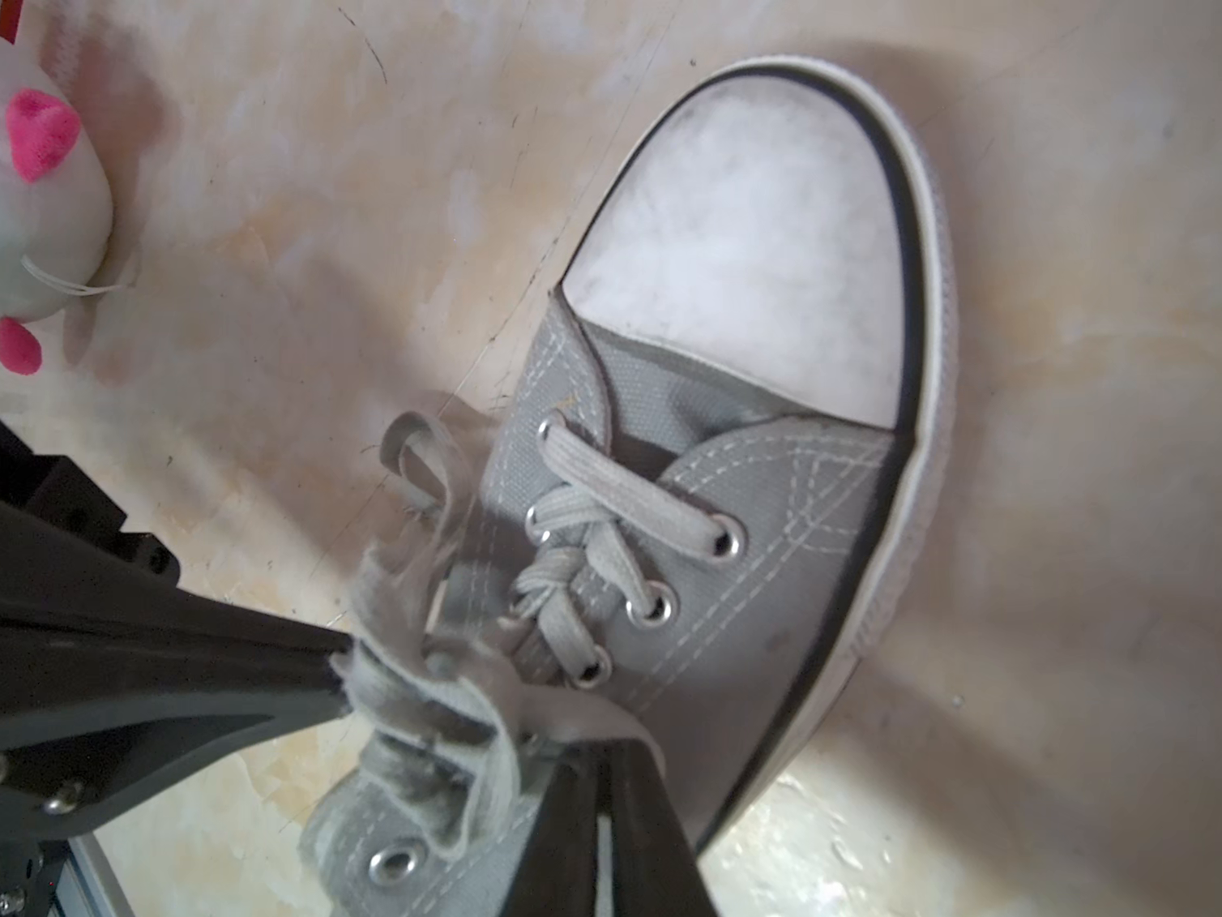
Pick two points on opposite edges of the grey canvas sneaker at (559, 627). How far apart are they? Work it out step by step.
Actual size ~ 15.7 cm
Endpoints: (329, 893), (937, 194)
Size in the image = sqrt((937 - 329)**2 + (893 - 194)**2) = 926 px
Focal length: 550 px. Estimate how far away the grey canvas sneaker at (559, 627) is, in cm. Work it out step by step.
Distance from the camera = focal length * actual size / size in the image = 550 * 15.7 / 926 = 9.3 cm
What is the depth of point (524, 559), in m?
0.111
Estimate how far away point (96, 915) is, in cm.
27.0
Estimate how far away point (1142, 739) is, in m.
0.098
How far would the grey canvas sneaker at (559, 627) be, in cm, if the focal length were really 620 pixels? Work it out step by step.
Distance from the camera = focal length * actual size / size in the image = 620 * 15.7 / 926 = 10.5 cm
